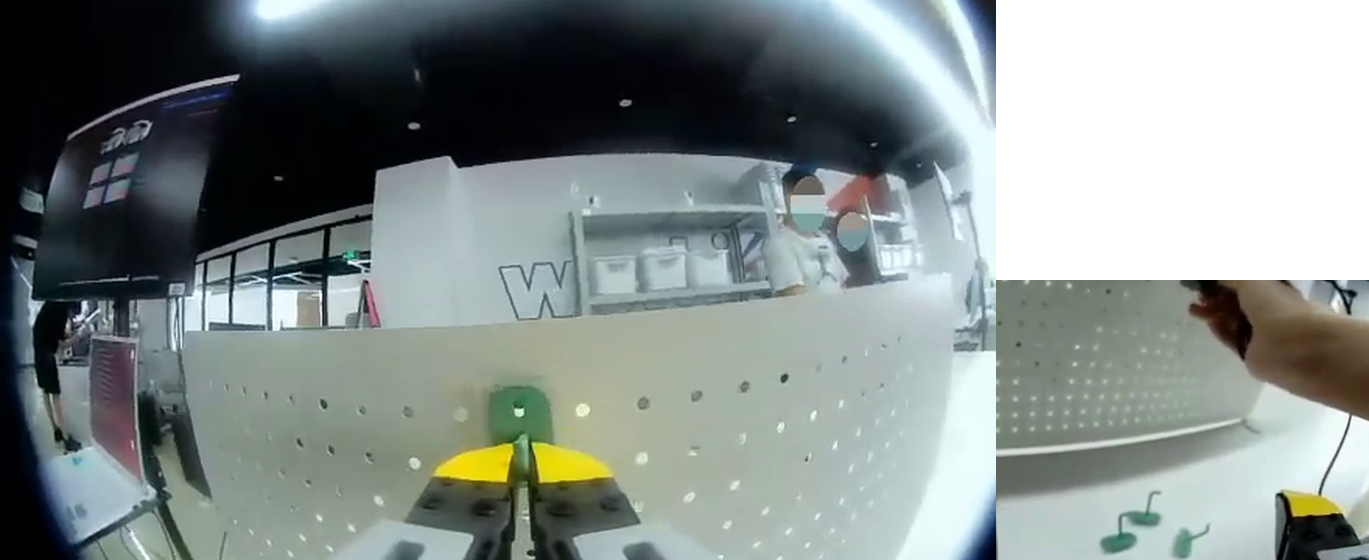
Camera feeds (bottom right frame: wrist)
Operator: From where this photo was taken, how far away is the white table near 1055,495? In centimetres, please. Leave out the unit.
Robot: 32.7
Operator: For the white perforated mounting plate near 1041,318 and the point at 1103,480, whose distance to the camera is larger?
Robot: point at 1103,480
Operator: Please report the distance between the lens and the point at 1257,446. In centimetres, please. Leave out the unit.
Robot: 62.8
Operator: How much deeper does the point at 1316,453 sit in the image than the point at 1005,554? In centimetres, please. Leave out the unit.
Robot: 46.0
